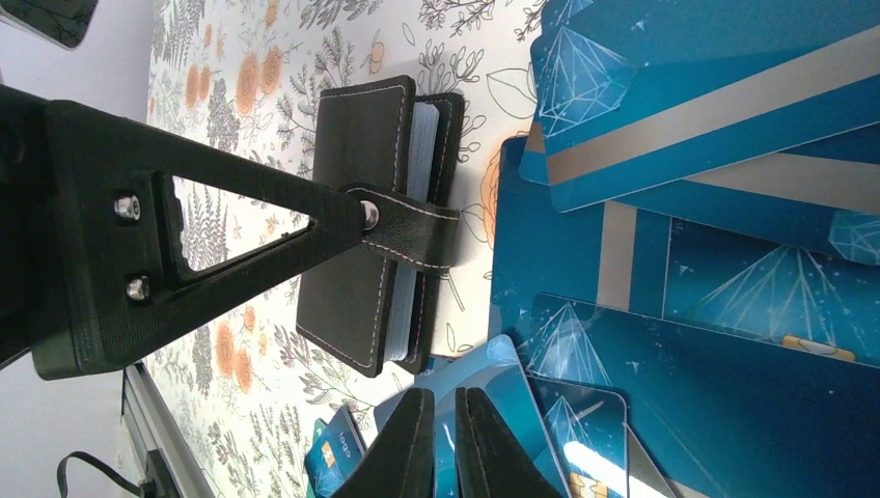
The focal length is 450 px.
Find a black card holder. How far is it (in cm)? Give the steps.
Pixel: (364, 111)
Opposite edges: (365, 374), (396, 77)
Span in the image = √((396 − 365)² + (374 − 77)²) = 299 px
Physical span ≈ 10.4 cm
Depth = focal length × physical span / span in the image = 450 × 10.4 / 299 = 15.7 cm
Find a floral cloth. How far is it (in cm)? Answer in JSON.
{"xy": [248, 54], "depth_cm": 31.0}
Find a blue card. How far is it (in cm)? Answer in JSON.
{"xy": [487, 368], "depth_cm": 14.1}
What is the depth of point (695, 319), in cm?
10.1
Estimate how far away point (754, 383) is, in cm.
9.2
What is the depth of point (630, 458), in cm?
10.9
